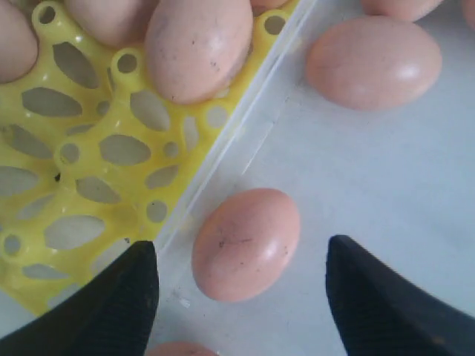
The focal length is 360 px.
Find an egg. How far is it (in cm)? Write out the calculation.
Position in the image: (246, 243)
Edges: (209, 296), (281, 192)
Apparent span = √((281 - 209)² + (296 - 192)²) = 126 px
Physical span ≈ 5.6 cm
Distance from the camera = focal length × physical span / apparent span = 360 × 5.6 / 126 = 16.0 cm
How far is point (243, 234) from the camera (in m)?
0.158
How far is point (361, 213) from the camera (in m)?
0.192
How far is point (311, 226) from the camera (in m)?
0.194
